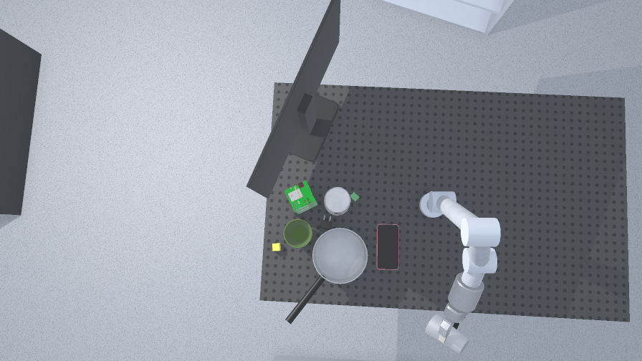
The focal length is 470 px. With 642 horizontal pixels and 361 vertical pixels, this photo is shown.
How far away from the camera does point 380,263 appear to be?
4.968ft

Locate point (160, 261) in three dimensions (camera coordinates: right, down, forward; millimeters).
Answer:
(-760, 386, 2219)

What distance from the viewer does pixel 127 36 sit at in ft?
7.728

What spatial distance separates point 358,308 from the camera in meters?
2.170

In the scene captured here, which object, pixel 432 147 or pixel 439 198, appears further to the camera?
pixel 432 147

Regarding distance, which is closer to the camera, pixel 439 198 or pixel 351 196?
pixel 439 198

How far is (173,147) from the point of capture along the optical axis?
7.487 ft

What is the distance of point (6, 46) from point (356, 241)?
182.3 centimetres

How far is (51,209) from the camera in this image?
226.1cm

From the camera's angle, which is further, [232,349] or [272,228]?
[232,349]

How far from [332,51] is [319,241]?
24.17 inches

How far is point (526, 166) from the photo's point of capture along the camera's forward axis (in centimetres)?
154.7

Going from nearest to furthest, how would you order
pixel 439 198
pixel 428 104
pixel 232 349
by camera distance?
pixel 439 198 → pixel 428 104 → pixel 232 349

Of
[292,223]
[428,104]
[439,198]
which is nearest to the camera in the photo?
[439,198]

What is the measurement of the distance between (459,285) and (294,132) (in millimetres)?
642

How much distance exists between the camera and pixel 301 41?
233.0 centimetres

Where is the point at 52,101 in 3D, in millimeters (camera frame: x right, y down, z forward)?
(-1335, -394, 2325)

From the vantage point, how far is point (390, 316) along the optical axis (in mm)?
2162

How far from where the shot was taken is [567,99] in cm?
157.0

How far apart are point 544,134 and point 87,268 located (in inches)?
80.77

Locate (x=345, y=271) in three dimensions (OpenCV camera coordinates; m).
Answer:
(0.080, 0.297, 1.518)

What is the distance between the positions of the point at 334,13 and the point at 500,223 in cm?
85.2

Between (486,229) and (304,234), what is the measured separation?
0.675 meters
